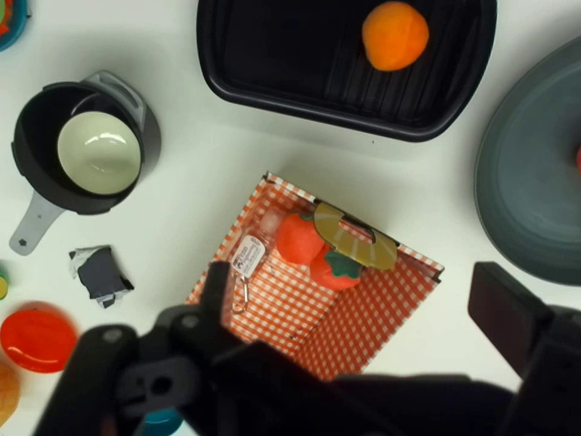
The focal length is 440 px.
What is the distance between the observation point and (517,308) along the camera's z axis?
13.2 centimetres

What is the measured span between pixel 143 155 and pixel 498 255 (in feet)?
1.258

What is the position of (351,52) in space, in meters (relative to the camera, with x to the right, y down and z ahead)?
(0.058, -0.158, 0.431)

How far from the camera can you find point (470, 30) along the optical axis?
0.413 meters

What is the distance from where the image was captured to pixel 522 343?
0.431 ft

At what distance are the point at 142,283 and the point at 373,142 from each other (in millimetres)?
304

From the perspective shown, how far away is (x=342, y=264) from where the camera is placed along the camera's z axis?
443mm

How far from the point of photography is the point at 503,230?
464 mm

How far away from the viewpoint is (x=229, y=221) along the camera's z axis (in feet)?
1.597

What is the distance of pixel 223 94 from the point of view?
0.424m

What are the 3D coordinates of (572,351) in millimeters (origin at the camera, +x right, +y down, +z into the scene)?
(60, 29, 99)

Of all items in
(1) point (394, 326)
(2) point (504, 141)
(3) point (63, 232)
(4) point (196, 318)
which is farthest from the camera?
(3) point (63, 232)

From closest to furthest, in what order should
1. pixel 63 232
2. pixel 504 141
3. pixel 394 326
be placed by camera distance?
1. pixel 394 326
2. pixel 504 141
3. pixel 63 232

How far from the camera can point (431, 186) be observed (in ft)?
1.551

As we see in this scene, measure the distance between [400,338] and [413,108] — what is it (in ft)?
0.875

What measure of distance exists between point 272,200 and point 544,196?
0.905ft

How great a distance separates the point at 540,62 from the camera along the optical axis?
16.08 inches

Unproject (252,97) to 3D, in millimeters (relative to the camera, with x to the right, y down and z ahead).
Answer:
(-36, -115, 422)

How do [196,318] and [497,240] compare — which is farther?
[497,240]

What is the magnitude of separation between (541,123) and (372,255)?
0.230m

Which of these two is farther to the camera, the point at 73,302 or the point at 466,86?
the point at 73,302

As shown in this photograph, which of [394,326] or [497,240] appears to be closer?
[394,326]
